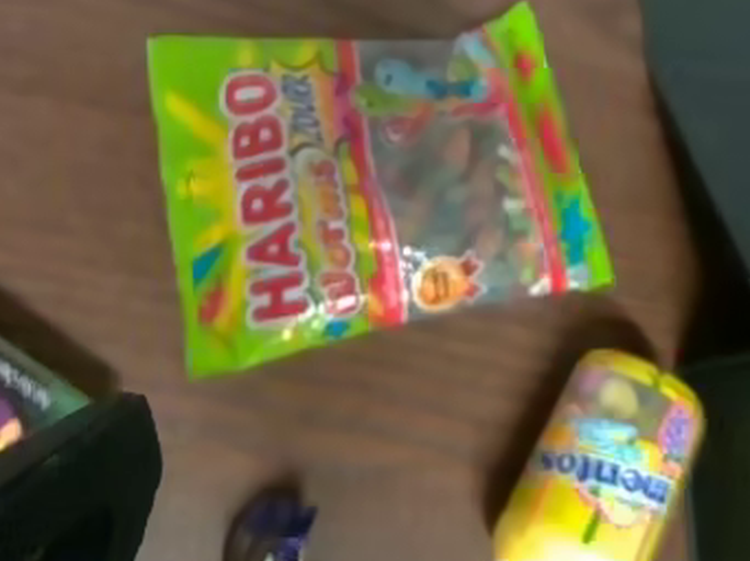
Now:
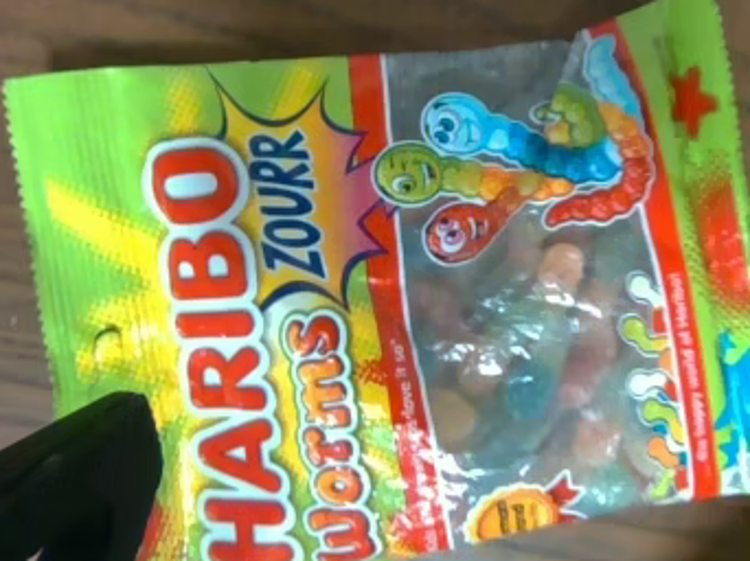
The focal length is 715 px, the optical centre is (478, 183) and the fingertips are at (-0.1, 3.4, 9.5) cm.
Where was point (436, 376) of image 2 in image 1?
[392, 195]
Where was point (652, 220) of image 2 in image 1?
[509, 117]
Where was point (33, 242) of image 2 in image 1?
[156, 123]
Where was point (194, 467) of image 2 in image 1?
[244, 262]
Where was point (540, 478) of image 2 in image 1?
[455, 256]
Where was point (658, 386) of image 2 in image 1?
[521, 208]
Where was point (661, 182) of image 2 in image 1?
[512, 99]
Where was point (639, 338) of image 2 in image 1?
[507, 180]
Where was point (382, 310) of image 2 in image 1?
[358, 163]
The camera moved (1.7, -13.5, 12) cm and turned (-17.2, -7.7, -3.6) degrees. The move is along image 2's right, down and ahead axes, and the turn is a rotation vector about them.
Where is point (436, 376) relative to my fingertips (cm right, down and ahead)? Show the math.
Match in image 1: (392, 195)
Lens distortion: small
Corrected for the turn = (392, 195) rotated by (17.2, 7.7, 3.6) degrees = (494, -27)
Shift in y = -27 - 376 = -403 px
Pixels from centre = -27 - 183 = -210 px
Depth = (focal length * move down - pixels from centre * move ahead) / shift = (715 * (-13.5) - (-210) * 12) / (-403) = (-9652.5 - (-2520)) / (-403) = -7132.5 / (-403) = 17.7 cm
Right of the camera = (x - centre x) * depth / focal length = (436 - 478) * 17.7 / 715 = -1.0 cm
Down from the camera = (y - centre y) * depth / focal length = (376 - 183) * 17.7 / 715 = 4.8 cm
Offset = (right, down, depth) - fingertips = (-1.0, 4.8, 17.7) - (-0.1, 3.4, 9.5) = (-0.9, 1.4, 8.2) cm
Between the fingers? no
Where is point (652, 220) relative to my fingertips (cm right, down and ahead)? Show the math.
Match in image 1: (509, 117)
Lens distortion: small
Corrected for the turn = (509, 117) rotated by (17.2, 7.7, 3.6) degrees = (625, -110)
Shift in y = -110 - 220 = -330 px
Pixels from centre = -110 - 183 = -293 px
Depth = (focal length * move down - pixels from centre * move ahead) / shift = (715 * (-13.5) - (-293) * 12) / (-330) = (-9652.5 - (-3516)) / (-330) = -6136.5 / (-330) = 18.6 cm
Right of the camera = (x - centre x) * depth / focal length = (652 - 478) * 18.6 / 715 = 4.5 cm
Down from the camera = (y - centre y) * depth / focal length = (220 - 183) * 18.6 / 715 = 1.0 cm
Offset = (right, down, depth) - fingertips = (4.5, 1.0, 18.6) - (-0.1, 3.4, 9.5) = (4.6, -2.4, 9.1) cm
Between the fingers? no
